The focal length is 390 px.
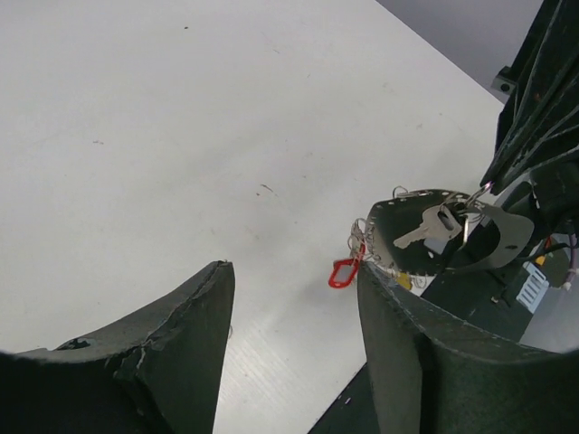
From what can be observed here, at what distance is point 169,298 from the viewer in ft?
0.342

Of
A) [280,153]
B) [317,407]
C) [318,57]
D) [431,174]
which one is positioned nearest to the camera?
[317,407]

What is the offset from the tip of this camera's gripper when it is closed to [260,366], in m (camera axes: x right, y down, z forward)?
(-0.032, 0.136, 0.258)

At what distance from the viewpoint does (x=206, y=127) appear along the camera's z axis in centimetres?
53.6

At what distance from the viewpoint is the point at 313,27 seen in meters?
0.688

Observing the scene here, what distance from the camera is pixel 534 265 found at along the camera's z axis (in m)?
0.553

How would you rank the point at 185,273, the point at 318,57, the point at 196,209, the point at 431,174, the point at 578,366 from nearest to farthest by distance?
the point at 578,366
the point at 185,273
the point at 196,209
the point at 431,174
the point at 318,57

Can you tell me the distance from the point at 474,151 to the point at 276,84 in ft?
1.099

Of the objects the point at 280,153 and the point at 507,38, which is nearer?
the point at 280,153

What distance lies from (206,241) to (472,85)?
56.8 cm

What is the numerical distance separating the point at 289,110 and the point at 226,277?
48.3cm

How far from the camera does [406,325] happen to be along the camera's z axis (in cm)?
8.4

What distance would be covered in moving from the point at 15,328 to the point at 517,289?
1.922 feet

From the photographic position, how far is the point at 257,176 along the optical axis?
517 mm

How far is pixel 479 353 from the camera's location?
0.210 ft

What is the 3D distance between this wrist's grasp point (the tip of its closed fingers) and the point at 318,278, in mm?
325

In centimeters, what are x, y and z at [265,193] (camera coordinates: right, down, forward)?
(-3.1, -3.1, 50.8)

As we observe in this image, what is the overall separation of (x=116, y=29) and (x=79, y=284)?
15.41 inches

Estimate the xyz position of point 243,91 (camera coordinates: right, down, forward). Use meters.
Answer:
(-0.067, -0.184, 0.580)

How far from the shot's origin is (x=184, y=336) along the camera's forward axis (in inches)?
3.43

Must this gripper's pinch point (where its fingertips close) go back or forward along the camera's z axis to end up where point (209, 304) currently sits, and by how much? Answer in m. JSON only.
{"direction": "back", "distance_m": 0.040}

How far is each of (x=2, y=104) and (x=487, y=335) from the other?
23.12 inches

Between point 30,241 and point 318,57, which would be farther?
point 318,57

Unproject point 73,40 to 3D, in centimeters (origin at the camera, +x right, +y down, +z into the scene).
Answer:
(-30.4, -24.9, 55.6)

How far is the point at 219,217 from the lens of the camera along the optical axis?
477 millimetres

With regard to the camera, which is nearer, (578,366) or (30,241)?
(578,366)

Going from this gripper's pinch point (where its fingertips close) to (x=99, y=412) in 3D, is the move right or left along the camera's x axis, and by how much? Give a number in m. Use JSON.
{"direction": "left", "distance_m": 0.029}
